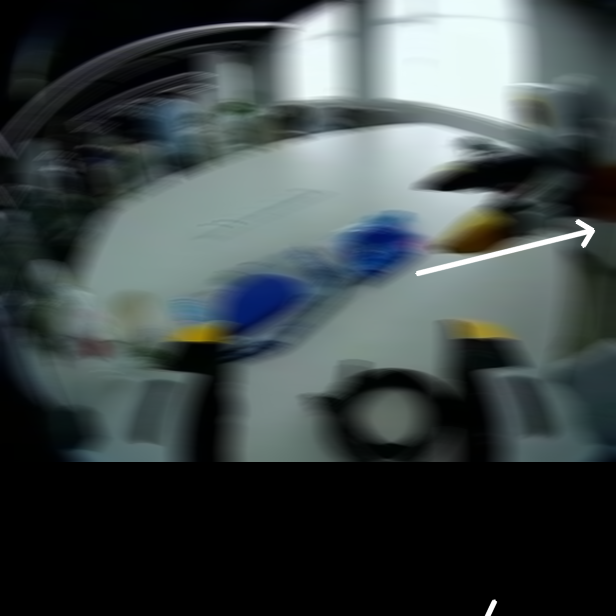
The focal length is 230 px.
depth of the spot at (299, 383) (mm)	188
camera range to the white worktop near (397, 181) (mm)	549
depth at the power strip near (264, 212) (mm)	478
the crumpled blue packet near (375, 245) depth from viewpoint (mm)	331
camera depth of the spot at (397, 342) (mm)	210
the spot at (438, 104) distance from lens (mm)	1827
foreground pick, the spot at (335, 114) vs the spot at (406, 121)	spot at (406, 121)
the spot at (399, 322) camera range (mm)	230
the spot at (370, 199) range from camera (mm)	480
